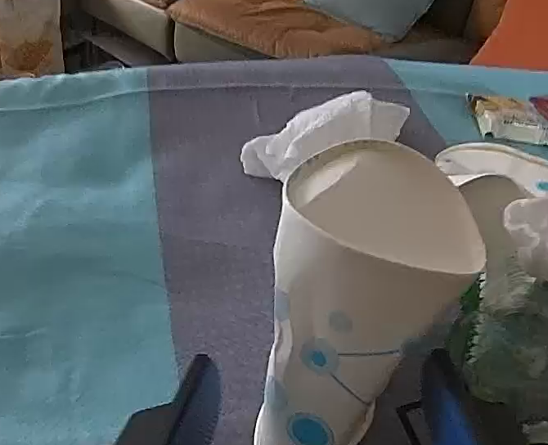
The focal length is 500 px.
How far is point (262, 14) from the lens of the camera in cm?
152.4

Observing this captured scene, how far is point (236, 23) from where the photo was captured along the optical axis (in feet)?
4.856

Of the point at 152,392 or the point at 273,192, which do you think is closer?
the point at 152,392

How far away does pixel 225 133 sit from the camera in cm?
28.1

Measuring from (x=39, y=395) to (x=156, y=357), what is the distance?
44mm

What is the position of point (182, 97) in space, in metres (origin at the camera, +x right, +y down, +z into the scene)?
(-0.058, -0.078, 0.307)

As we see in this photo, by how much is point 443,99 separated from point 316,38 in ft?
3.624

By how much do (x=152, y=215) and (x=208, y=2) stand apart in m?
1.569

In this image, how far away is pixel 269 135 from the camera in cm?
28.5

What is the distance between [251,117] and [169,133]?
0.169ft

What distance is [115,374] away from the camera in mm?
160

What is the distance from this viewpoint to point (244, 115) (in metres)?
0.298

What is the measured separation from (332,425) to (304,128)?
0.172 m

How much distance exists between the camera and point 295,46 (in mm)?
1332

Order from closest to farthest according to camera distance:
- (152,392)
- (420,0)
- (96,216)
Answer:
(152,392)
(96,216)
(420,0)

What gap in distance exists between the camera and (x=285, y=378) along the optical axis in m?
0.117

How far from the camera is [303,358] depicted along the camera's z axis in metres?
0.111

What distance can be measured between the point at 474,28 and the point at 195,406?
5.473ft

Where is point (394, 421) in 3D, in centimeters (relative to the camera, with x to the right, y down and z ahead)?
(3.8, 6.5, 15.1)

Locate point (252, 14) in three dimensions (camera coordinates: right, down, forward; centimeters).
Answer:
(-7.9, -66.8, 151.5)

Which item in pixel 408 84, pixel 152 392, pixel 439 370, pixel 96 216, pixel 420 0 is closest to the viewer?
pixel 439 370

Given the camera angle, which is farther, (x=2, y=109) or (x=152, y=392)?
(x=2, y=109)

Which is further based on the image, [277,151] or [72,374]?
[277,151]
